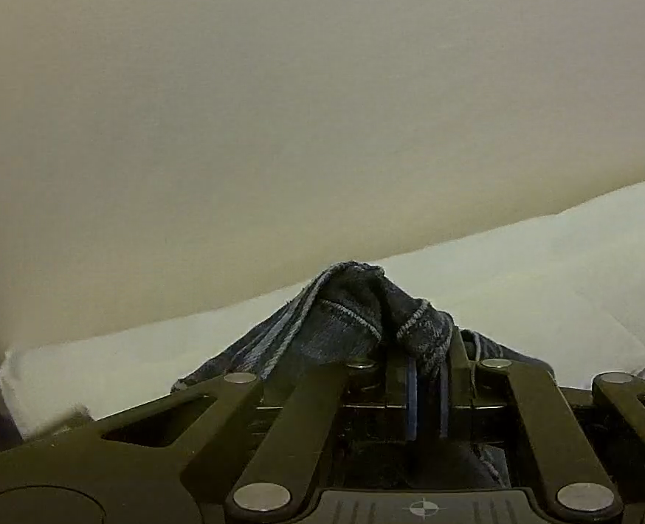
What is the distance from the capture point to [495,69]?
1.708ft

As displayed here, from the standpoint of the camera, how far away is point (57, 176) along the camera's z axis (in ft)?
1.56

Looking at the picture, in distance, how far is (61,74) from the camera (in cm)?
43.8

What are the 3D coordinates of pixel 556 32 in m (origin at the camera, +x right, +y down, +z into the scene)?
(0.253, -0.250, 0.516)

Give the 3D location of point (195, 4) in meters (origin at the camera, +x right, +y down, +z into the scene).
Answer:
(-0.120, -0.223, 0.436)

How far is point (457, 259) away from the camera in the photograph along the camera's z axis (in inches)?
23.27

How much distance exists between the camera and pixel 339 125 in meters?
0.51

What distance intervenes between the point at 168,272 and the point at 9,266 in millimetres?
177

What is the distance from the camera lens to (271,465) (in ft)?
0.22

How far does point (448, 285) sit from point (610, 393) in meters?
0.50

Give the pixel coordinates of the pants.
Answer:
(377, 319)

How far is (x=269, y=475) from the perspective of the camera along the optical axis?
6.6 cm

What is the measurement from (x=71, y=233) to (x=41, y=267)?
5.5 cm

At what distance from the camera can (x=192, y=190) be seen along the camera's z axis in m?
0.51

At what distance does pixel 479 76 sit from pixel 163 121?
31.9cm
